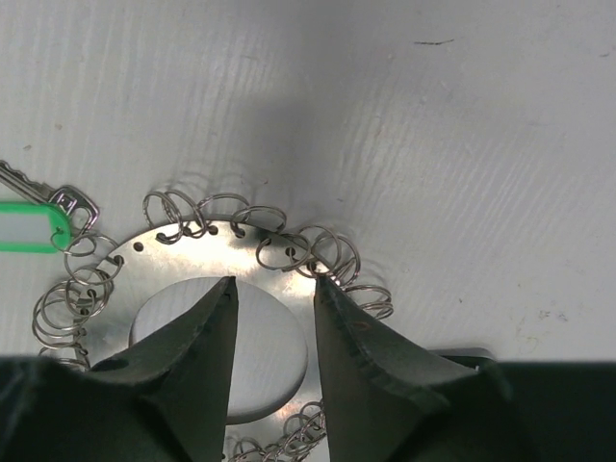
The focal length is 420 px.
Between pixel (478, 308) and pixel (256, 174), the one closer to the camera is pixel (256, 174).
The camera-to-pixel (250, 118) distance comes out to sixteen centimetres.
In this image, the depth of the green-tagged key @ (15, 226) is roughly seventeen centimetres.
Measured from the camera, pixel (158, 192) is seventeen centimetres away.
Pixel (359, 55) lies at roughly fifteen centimetres from the camera.
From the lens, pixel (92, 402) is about four centimetres away.
